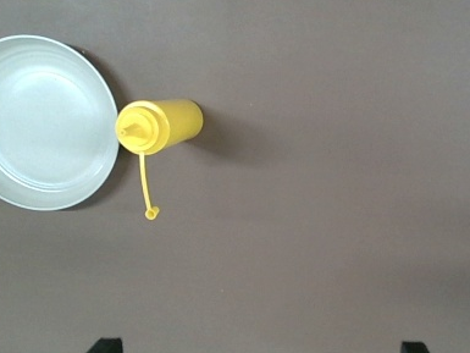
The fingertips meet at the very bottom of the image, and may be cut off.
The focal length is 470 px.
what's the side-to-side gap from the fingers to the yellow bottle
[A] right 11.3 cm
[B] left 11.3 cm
B
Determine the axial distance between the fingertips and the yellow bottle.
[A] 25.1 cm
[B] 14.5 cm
A
